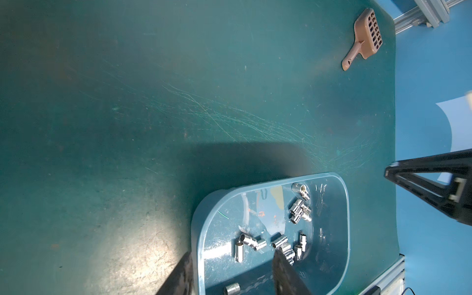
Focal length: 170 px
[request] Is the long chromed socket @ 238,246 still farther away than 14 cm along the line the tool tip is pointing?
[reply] nope
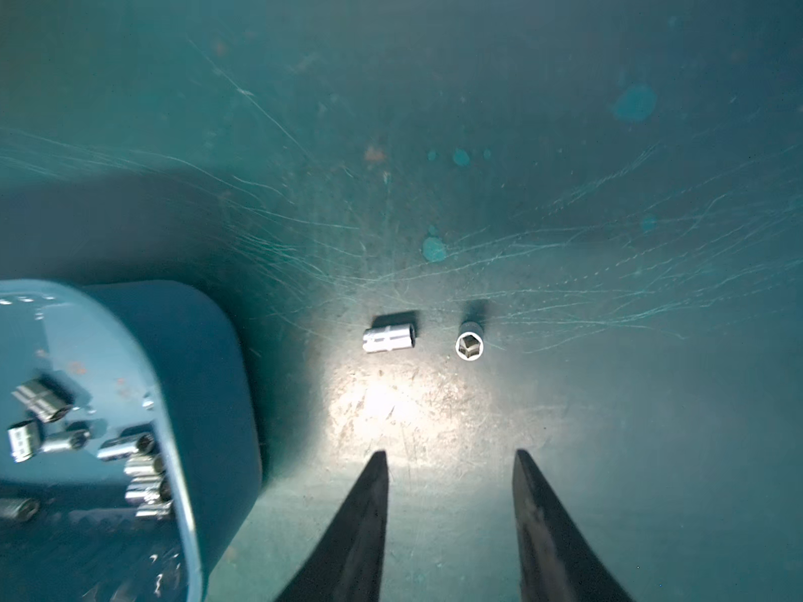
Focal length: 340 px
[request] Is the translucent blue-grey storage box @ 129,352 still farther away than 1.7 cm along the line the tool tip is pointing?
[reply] yep
